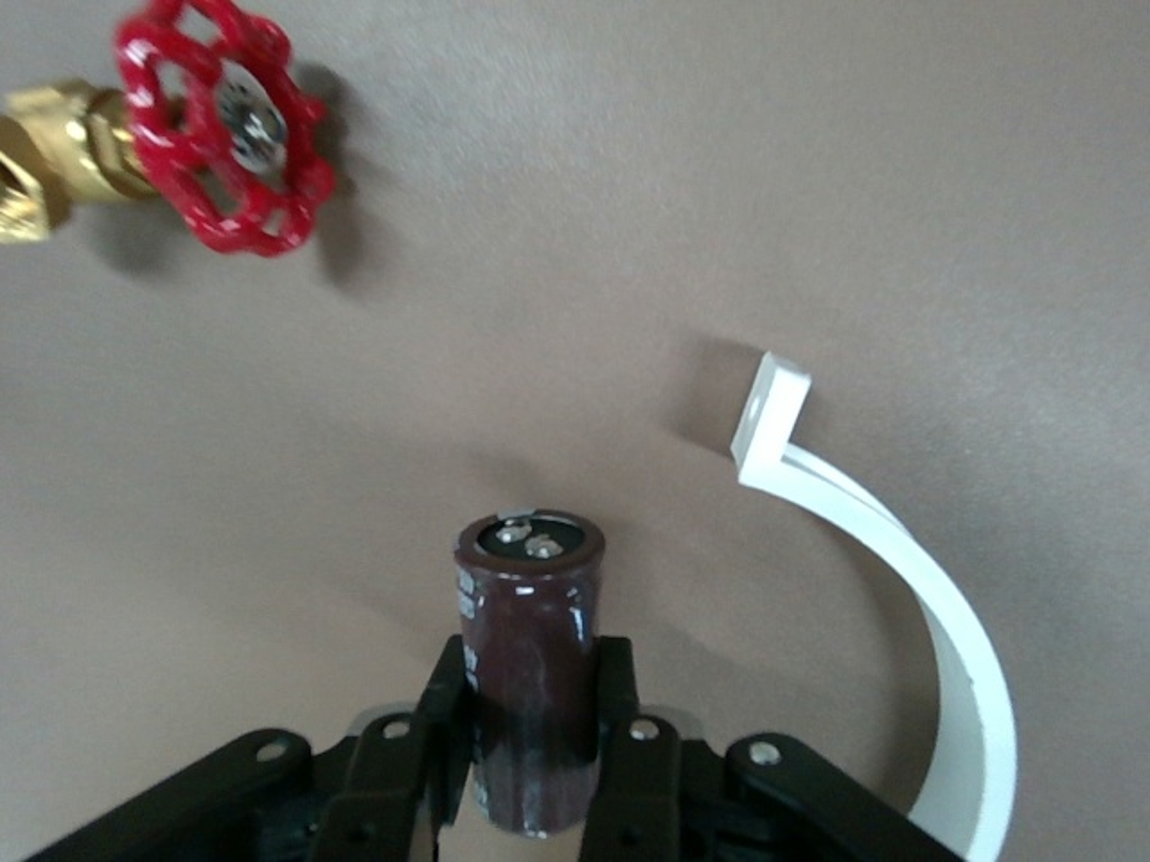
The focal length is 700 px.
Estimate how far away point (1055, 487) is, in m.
0.164
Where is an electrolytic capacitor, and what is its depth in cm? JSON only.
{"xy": [529, 609], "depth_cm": 13.0}
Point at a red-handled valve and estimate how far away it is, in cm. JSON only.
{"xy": [214, 117], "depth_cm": 12.7}
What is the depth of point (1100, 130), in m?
0.148
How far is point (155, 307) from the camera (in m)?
0.180
